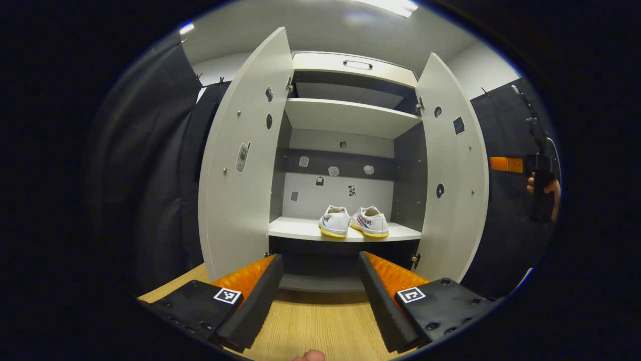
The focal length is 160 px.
Question: Depth-wise, the spot at 384,86 or the spot at 446,120: which comes first?
Answer: spot at 446,120

Question: what depth is the spot at 392,148 at
(in cm) Leave out the unit.
Answer: 72.6

Question: the depth at the spot at 224,115 (cm)? Leave out the unit.
Answer: 17.2

Question: how far the spot at 354,279 from the spot at 384,86
(in cm) Leave out the unit.
Answer: 82.0

Question: The spot at 334,264 is how far from the spot at 418,168 (cm)? Leave out the unit.
Answer: 55.1

Question: Where along the depth axis is the spot at 334,264, counting from the camera (cm)? Leave out the unit.
Answer: 60.0

Question: how far away is the spot at 354,279 from the camera in this shot
(in cm) Leave out the unit.
Answer: 47.6

